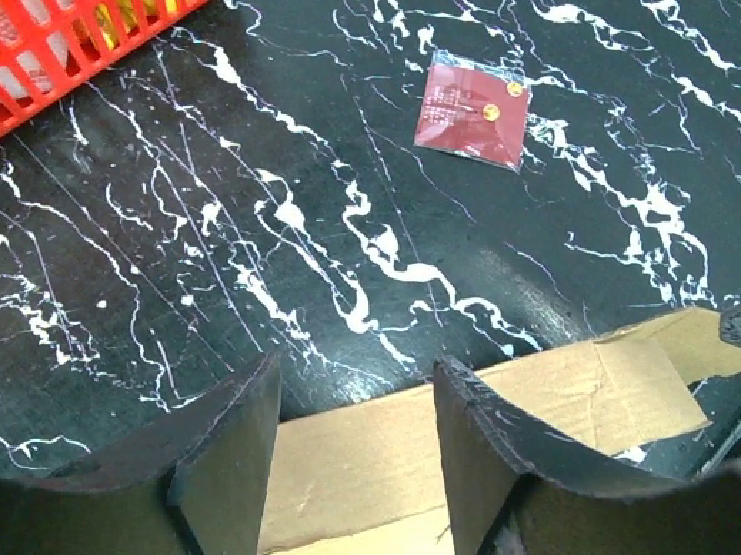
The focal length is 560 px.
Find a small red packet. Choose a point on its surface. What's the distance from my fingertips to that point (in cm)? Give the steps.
Where the fingertips would meet: at (354, 365), depth ≈ 14.9 cm
Small red packet: at (476, 102), depth ≈ 36.2 cm
Forward = object depth - fingertip depth = 36.2 - 14.9 = 21.3 cm
Right of the fingertips ≈ 7.6 cm
Down from the fingertips ≈ -14.4 cm
Straight-line distance = √(forward² + right² + down²) = √(21.3² + 7.6² + (-14.4)²) = 26.8 cm
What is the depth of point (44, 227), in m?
0.328
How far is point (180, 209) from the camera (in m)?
0.338
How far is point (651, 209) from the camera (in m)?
0.365
